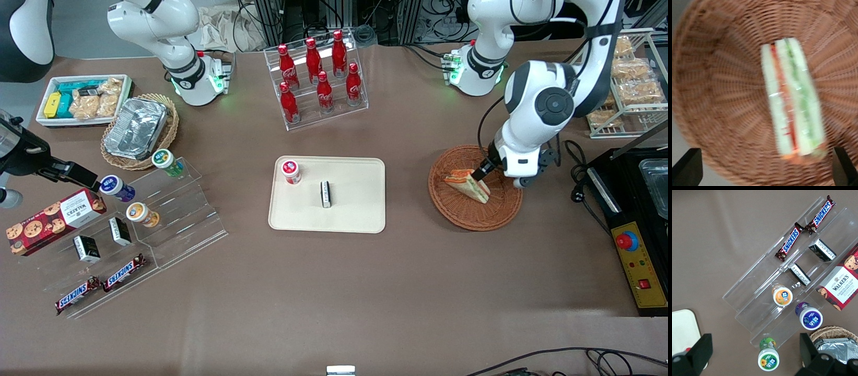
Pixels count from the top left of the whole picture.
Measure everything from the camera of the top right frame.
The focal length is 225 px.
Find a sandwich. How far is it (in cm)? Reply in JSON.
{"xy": [793, 99], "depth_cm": 22.2}
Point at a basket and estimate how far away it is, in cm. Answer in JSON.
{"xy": [719, 22], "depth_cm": 28.7}
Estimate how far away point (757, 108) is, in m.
0.315
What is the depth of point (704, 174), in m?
0.369
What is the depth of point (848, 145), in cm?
30.4
